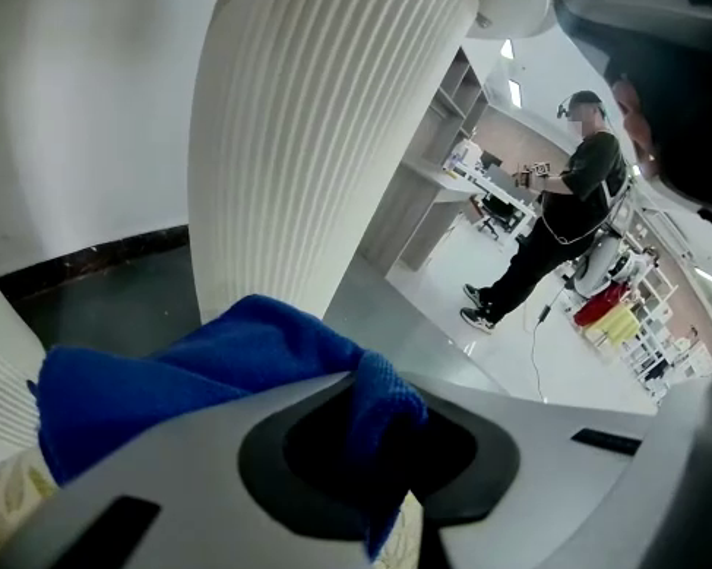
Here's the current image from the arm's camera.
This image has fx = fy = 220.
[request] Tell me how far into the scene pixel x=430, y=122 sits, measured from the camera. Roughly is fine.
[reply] ~38 inches
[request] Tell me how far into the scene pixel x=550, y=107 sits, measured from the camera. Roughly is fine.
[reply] ~99 inches
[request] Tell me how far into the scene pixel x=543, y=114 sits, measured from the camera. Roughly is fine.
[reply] ~112 inches
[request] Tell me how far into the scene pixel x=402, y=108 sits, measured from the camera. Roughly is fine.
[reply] ~8 inches
